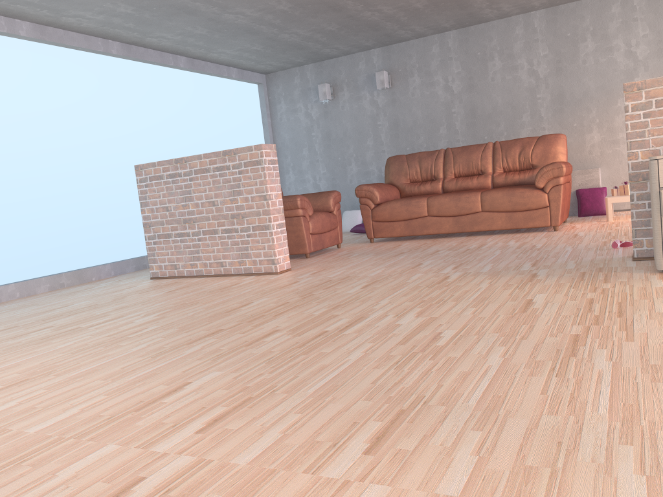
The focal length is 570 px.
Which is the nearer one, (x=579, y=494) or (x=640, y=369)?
(x=579, y=494)

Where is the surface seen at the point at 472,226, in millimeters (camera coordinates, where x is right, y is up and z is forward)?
(1431, 226, 5806)

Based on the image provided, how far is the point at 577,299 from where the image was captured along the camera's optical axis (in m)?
2.66

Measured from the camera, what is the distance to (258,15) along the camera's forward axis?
19.1 ft

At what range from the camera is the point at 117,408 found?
1.88 meters

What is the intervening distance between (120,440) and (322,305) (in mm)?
1681

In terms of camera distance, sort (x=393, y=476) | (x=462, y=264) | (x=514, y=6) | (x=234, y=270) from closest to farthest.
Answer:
1. (x=393, y=476)
2. (x=462, y=264)
3. (x=234, y=270)
4. (x=514, y=6)

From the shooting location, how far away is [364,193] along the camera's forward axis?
20.6ft

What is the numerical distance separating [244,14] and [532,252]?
367 centimetres

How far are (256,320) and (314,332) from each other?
0.50 m

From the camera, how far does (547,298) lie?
9.04 feet

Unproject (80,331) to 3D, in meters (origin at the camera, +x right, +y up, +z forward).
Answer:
(-1.42, -0.47, 3.24)

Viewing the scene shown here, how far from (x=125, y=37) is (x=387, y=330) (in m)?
5.03

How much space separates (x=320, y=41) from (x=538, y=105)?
9.12ft

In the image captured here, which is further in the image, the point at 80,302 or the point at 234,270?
the point at 234,270

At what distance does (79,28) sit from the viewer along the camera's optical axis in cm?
561

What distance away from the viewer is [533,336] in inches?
84.8

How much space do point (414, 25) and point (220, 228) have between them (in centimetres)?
374

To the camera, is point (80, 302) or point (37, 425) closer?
point (37, 425)

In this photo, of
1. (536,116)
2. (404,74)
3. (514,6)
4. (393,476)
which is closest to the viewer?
(393,476)

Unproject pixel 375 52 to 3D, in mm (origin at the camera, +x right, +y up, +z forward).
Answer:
(596, 2672, 7832)

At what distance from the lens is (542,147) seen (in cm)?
609

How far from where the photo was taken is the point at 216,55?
7.22 m
